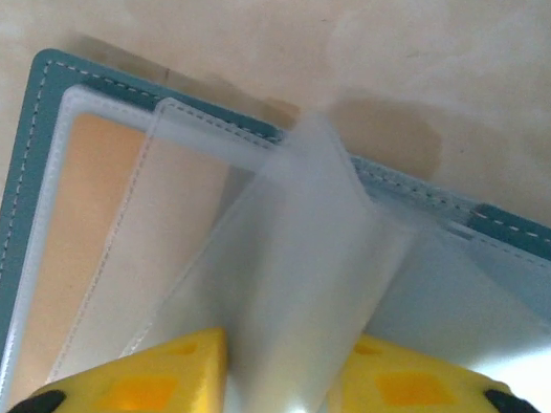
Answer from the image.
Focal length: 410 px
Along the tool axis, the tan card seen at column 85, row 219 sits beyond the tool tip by 22 mm.
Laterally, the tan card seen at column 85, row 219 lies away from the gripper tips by 48 mm left.
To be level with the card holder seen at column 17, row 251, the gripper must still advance 19 mm.
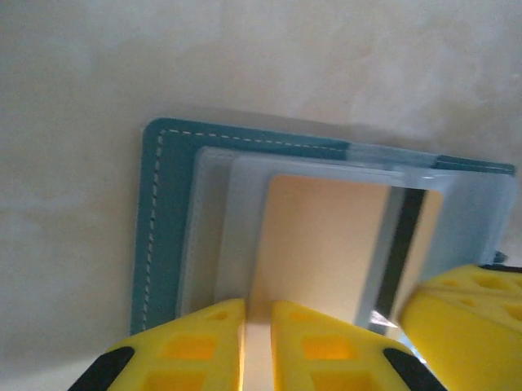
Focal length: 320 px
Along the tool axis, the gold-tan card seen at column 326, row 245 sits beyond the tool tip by 14 mm.
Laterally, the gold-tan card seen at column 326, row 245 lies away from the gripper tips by 21 mm right.
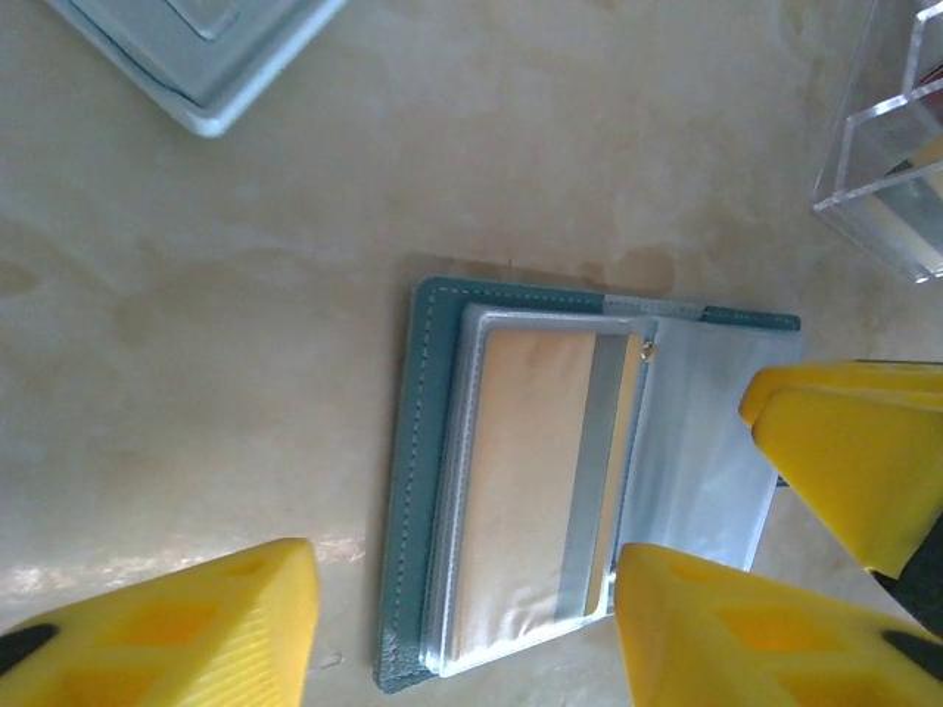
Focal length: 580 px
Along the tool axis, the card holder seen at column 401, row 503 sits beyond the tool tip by 39 mm.
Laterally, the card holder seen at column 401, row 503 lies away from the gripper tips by 15 mm left.
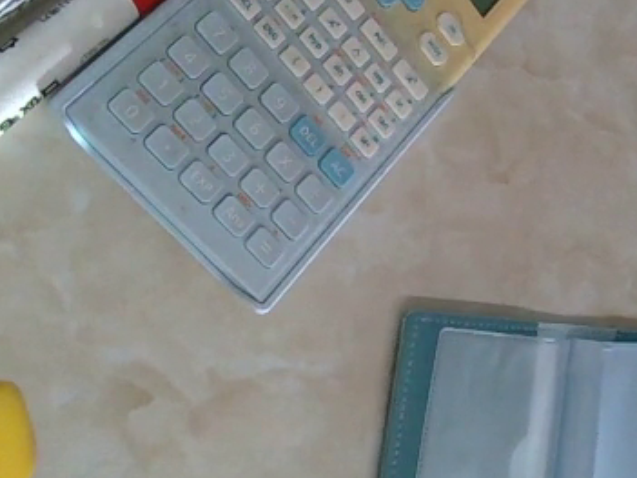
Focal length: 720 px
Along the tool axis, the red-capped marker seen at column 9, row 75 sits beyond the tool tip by 92 mm.
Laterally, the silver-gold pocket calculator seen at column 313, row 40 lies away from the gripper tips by 21 mm left.
